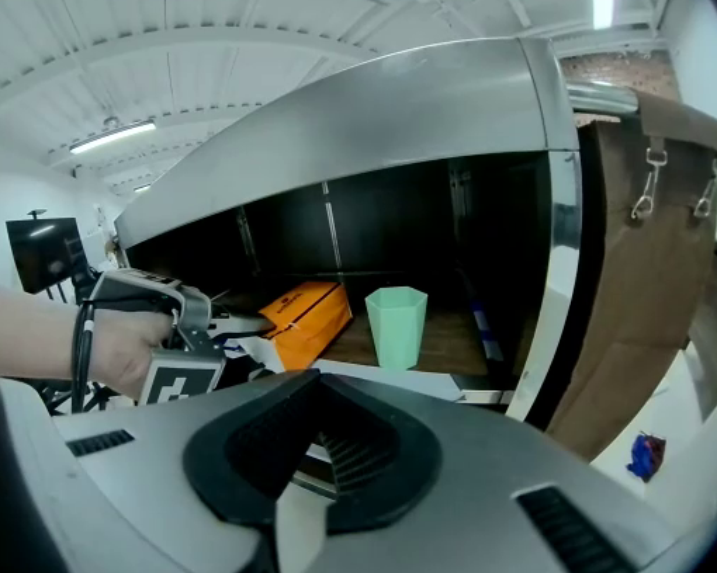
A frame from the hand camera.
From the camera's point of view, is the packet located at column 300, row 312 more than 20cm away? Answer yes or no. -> Yes.
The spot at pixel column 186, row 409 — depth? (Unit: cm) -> The spot at pixel column 186, row 409 sits about 5.6cm away.
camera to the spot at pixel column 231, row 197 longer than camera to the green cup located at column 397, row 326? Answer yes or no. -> No.
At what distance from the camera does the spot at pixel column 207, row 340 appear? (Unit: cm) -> The camera is 13.8cm from the spot at pixel column 207, row 340.
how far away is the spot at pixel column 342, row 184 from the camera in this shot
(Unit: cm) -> That's 56.5cm.
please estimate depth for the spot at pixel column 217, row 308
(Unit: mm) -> Looks like 189mm.
